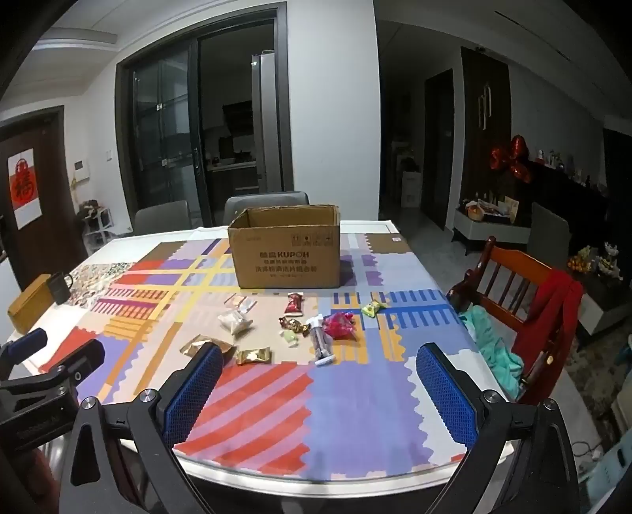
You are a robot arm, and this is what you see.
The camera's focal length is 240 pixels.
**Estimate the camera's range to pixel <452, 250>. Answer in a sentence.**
I'd estimate 2.27 m.

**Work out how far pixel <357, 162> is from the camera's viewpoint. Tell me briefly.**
Roughly 1.48 m.

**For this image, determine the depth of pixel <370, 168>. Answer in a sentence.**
It's about 1.50 m away.

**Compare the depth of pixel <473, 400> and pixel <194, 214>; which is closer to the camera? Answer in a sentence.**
Pixel <473, 400> sits closer.

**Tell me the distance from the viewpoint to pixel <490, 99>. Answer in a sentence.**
I'd say 1.53 m.

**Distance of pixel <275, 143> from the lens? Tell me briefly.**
Roughly 1.53 m from the viewpoint.

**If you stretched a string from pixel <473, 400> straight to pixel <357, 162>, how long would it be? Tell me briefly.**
roughly 1.62 m

